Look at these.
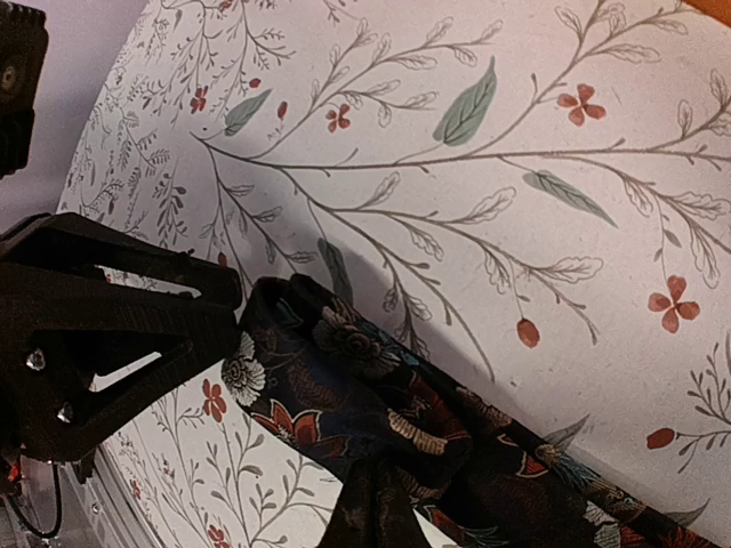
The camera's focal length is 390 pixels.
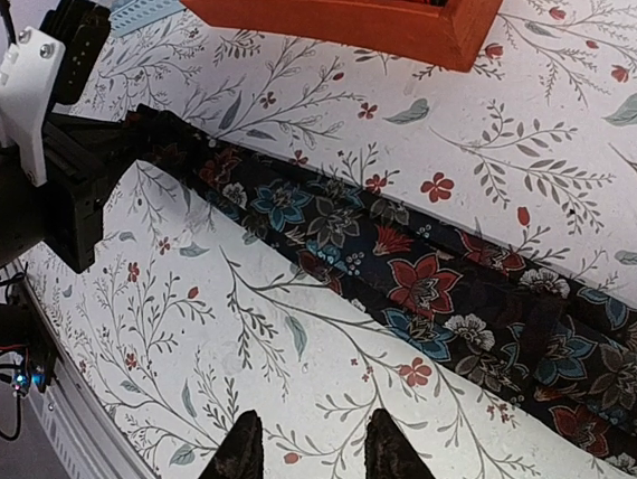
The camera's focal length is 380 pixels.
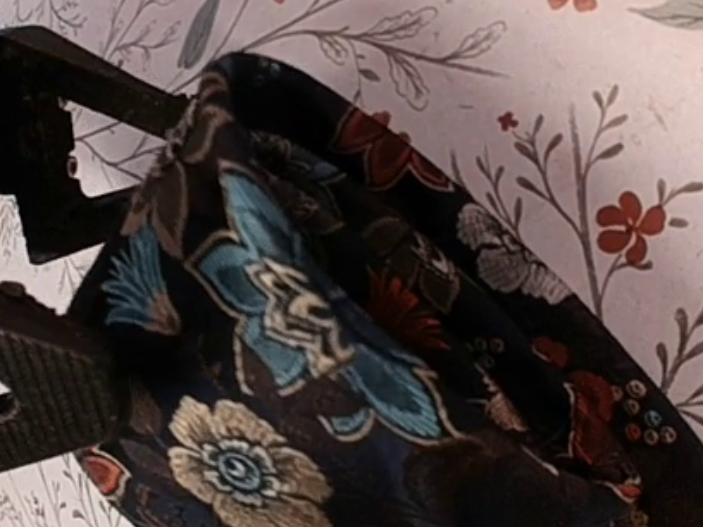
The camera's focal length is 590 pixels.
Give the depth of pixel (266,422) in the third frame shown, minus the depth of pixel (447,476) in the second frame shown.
-8.2 centimetres
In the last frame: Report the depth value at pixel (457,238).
11.1 centimetres
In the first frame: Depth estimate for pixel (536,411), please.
9.6 centimetres
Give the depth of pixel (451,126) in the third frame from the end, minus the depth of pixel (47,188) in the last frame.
-2.1 centimetres
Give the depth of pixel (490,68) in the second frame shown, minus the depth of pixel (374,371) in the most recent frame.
12.1 centimetres
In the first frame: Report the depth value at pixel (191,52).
21.2 centimetres
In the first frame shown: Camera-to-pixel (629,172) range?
8.8 centimetres
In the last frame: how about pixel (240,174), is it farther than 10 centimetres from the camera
no
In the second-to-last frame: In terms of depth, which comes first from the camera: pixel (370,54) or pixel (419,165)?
pixel (419,165)
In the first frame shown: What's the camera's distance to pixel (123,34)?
33.9 centimetres
